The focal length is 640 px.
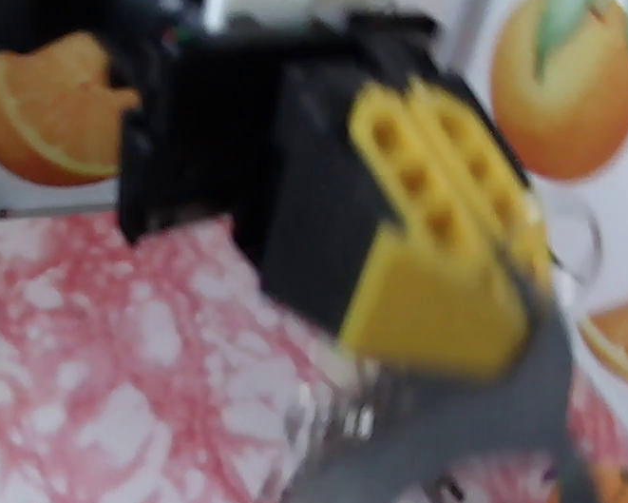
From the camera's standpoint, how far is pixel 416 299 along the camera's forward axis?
130mm

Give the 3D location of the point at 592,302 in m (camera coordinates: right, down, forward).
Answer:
(0.363, 0.063, 0.761)

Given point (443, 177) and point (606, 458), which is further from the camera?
point (606, 458)

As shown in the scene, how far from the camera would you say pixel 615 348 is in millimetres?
726

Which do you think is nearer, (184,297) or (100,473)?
(100,473)

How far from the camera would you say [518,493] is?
56.9 cm

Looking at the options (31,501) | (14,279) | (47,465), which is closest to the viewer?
(31,501)

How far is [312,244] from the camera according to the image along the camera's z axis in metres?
0.143

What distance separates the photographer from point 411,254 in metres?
0.123

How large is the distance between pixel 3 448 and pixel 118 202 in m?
0.411

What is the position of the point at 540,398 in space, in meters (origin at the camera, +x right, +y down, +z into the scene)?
(0.050, 0.032, 0.130)

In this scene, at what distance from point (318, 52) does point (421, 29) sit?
0.173 ft

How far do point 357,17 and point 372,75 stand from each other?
0.105 ft

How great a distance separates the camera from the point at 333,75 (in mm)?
144

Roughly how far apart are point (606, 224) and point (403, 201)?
0.700m

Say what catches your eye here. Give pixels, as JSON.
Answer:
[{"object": "dark grey keyring", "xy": [399, 465]}]

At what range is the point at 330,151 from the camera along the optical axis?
5.12 inches

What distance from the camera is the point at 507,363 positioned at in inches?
5.32
